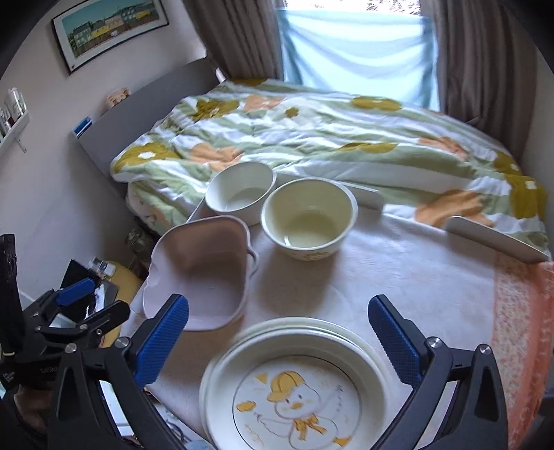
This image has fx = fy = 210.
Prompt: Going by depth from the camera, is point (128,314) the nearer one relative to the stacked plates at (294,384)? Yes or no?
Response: yes

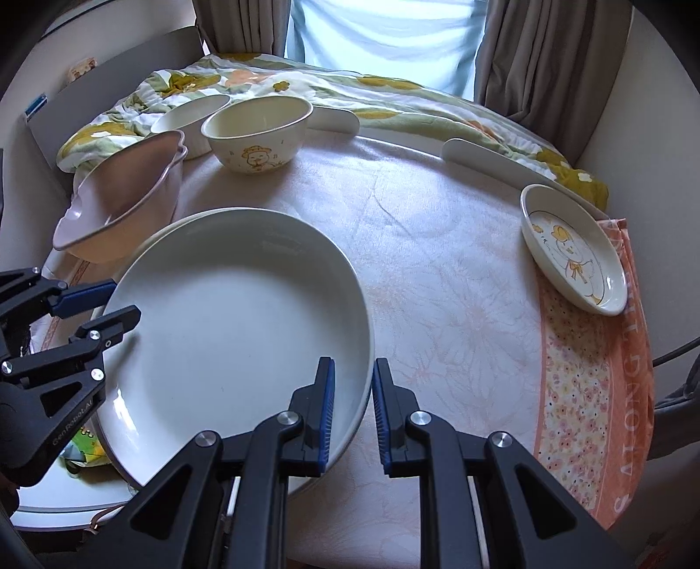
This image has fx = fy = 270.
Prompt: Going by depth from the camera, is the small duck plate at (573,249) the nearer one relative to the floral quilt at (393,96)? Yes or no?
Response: yes

